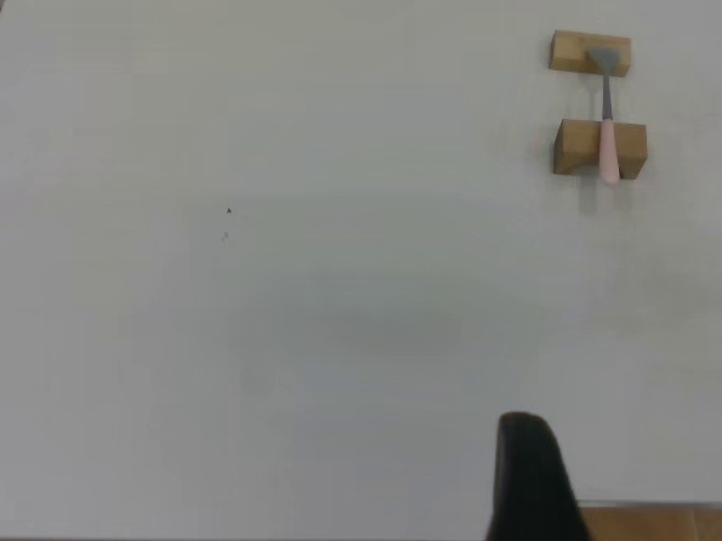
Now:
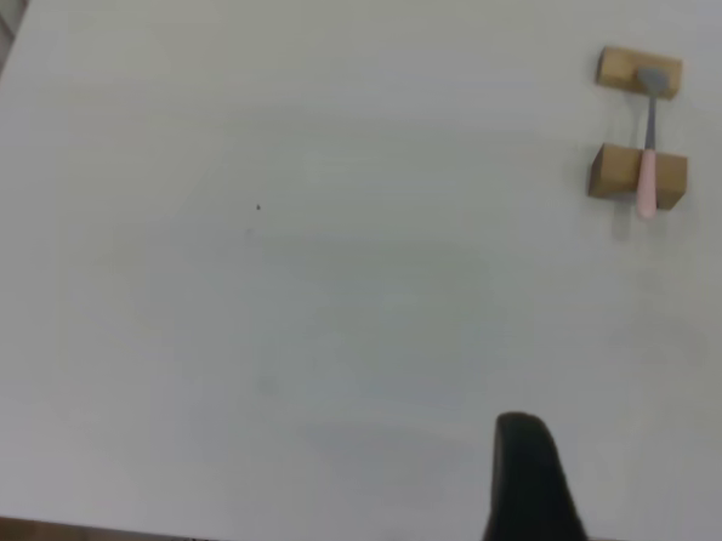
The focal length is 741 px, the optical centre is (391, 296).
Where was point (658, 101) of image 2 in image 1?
[611, 77]
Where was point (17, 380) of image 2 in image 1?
out of view
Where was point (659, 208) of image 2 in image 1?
[624, 176]
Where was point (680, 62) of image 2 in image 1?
[628, 40]
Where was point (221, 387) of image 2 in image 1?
[206, 389]
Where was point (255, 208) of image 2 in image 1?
[227, 213]
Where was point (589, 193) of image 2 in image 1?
[553, 171]
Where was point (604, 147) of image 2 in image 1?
[563, 123]
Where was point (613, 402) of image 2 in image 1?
[600, 366]
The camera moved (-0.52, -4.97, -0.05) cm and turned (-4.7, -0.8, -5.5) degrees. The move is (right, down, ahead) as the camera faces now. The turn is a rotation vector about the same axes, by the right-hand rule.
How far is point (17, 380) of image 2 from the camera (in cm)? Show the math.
Same point in image 1: out of view, so can't triangulate
Estimated depth: about 47.8 cm
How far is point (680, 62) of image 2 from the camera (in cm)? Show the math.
Same point in image 1: (628, 40)
Lens distortion: small
Corrected for the turn = (628, 40) rotated by (4.7, 0.8, 5.5) degrees = (674, -6)
Parallax in y = -6 - 62 = -68 px
Pixels from centre = -6 - 296 = -302 px
Depth = (focal length * move down - pixels from centre * move ahead) / parallax = (741 * (-4.97) - (-302) * (-0.05)) / (-68) = (-3682.77 - 15.1) / (-68) = -3697.87 / (-68) = 54.4 cm
